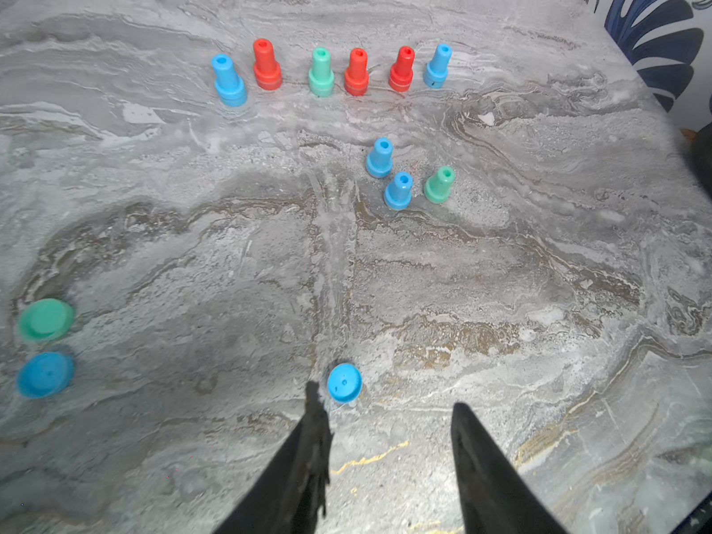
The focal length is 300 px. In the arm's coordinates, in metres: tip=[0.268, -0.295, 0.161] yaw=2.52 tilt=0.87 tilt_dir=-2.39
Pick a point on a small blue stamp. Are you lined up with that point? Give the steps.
Small blue stamp: pixel (344, 382)
Going straight down, the gripper lands at: (348, 396)
Offset right in the picture ≈ -0.004 m
Offset up in the picture ≈ 0.008 m
Picture right, in the arm's axes = (cos(yaw), sin(yaw)) = (cos(2.52), sin(2.52)) = (-0.813, 0.582)
Picture up, in the arm's axes = (-sin(yaw), cos(yaw)) = (-0.582, -0.813)
Move = offset right · picture right + offset up · picture up = -0.004 · (-0.813, 0.582) + 0.008 · (-0.582, -0.813) = (-0.001, -0.009) m
Goal = tip + move = (0.268, -0.295) + (-0.001, -0.009) = (0.267, -0.304) m
Length of the move = √((-0.001)² + (-0.009)²) = 0.009 m
Lined up (within 0.02 m)? 0.009 < 0.02, so yes
